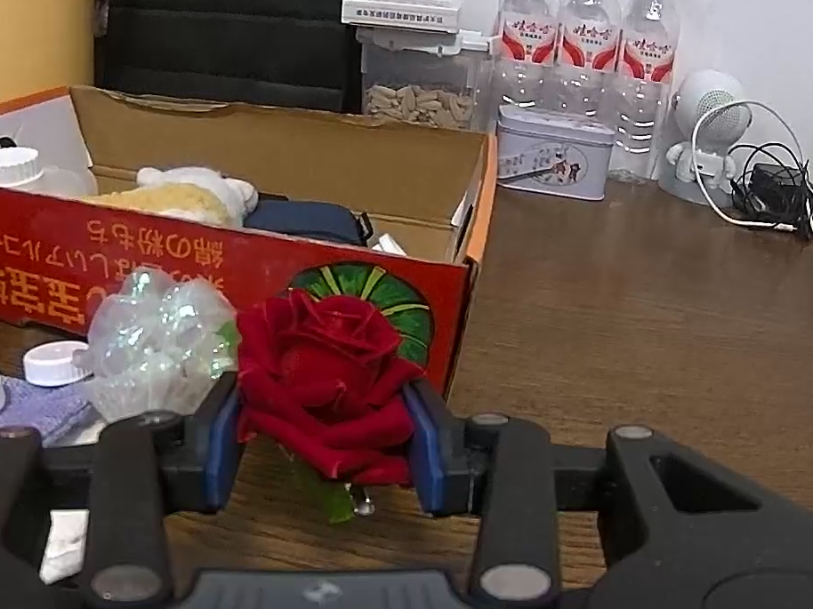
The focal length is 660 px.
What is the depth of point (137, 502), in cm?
7.3
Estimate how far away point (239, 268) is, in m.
0.238
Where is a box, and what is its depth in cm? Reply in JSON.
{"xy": [19, 255], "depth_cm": 26.6}
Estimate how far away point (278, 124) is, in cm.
45.7
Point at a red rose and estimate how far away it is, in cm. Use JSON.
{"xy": [325, 375], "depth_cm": 13.1}
